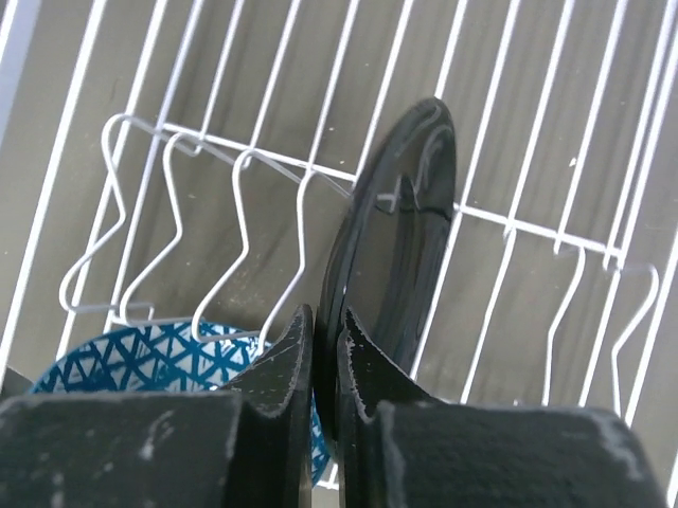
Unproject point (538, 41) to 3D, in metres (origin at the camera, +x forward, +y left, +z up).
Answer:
(0.257, -0.125, 0.135)

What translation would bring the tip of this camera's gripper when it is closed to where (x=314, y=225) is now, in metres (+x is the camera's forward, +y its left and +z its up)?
(0.098, 0.011, 0.039)

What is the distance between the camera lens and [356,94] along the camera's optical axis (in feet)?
0.814

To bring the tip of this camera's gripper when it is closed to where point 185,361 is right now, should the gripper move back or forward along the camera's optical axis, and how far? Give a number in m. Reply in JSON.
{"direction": "forward", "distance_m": 0.065}

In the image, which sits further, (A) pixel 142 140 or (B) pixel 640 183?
(B) pixel 640 183

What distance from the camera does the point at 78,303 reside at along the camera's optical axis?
23.9 cm

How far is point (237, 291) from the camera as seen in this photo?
24.4cm

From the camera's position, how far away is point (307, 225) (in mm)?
247

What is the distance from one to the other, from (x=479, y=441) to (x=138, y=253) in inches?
9.64

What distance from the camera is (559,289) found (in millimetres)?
262

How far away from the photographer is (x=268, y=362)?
93 mm

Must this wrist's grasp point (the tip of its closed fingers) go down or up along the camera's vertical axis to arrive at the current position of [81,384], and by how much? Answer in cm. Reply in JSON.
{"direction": "down", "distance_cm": 3.6}

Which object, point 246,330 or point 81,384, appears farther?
point 246,330

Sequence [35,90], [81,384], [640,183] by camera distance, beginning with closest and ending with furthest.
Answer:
[81,384] < [35,90] < [640,183]

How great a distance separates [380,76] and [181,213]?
144mm

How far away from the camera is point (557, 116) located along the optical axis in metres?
0.259

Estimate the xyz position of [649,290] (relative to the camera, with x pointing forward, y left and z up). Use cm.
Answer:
(26.7, -20.3, -2.2)

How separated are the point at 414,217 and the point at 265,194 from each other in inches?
3.66

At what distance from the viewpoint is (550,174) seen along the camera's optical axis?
0.259 m

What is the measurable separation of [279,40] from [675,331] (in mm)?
313

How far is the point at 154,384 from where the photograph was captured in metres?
0.208

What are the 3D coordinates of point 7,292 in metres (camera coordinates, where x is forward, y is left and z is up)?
(0.236, 0.190, -0.020)

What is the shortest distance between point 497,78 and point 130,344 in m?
0.256

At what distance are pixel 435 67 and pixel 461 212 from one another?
0.295 ft

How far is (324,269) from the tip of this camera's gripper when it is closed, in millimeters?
99

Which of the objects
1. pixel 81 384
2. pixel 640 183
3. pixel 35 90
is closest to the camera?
pixel 81 384
